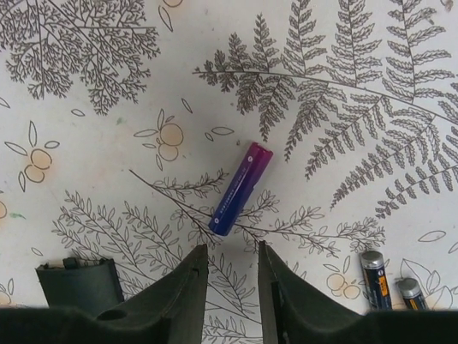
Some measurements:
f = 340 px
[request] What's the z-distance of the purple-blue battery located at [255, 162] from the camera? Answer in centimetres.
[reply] 14 cm
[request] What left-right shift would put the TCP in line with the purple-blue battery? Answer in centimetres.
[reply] 1 cm right
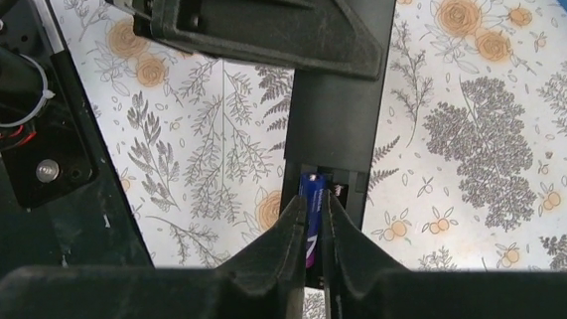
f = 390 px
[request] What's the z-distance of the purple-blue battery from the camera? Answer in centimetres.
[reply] 16 cm
